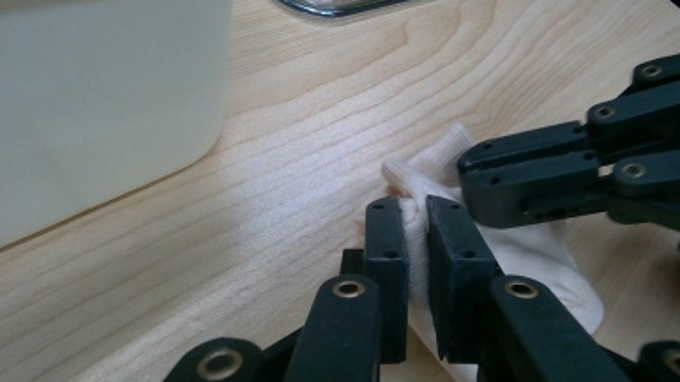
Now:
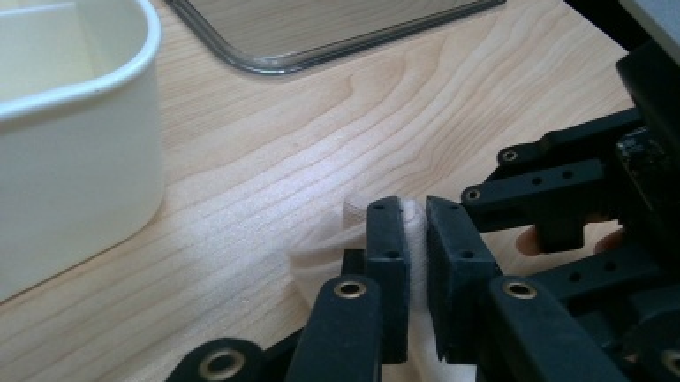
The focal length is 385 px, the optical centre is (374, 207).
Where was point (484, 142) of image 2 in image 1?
[543, 99]
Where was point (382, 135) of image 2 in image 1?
[439, 84]
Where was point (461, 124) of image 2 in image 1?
[520, 79]
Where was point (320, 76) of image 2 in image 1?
[374, 22]
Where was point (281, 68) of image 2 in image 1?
[335, 9]
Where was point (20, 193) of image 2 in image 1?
[98, 85]
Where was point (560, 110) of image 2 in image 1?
[621, 72]
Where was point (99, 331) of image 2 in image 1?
[161, 258]
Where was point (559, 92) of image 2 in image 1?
[618, 54]
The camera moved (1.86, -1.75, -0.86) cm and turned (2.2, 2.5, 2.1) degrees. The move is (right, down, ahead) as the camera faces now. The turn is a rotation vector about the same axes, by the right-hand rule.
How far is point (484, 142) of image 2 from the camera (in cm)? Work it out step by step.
Same point in image 1: (543, 99)
Lens distortion: small
With the camera's turn undone = (543, 99) rotated by (-2.2, -2.5, -2.1) degrees = (518, 111)
Disparity in x = 518 − 484 = 34 px
Pixels from centre = 518 − 374 = 144 px
Depth = (focal length × move right − pixels from centre × move ahead) ÷ disparity = (385 × 1.86 − 144 × (-0.86)) ÷ 34 = (716.1 − (-123.84)) ÷ 34 = 839.94 ÷ 34 = 24.7 cm
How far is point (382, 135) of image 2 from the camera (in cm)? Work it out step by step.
Same point in image 1: (439, 84)
Lens distortion: small
With the camera's turn undone = (439, 84) rotated by (-2.2, -2.5, -2.1) degrees = (417, 99)
Disparity in y = 99 − 135 = -36 px
Pixels from centre = 99 − 207 = -108 px
Depth = (focal length × move down − pixels from centre × move ahead) ÷ disparity = (385 × (-1.75) − (-108) × (-0.86)) ÷ (-36) = (-673.75 − 92.88) ÷ (-36) = -766.63 ÷ (-36) = 21.3 cm
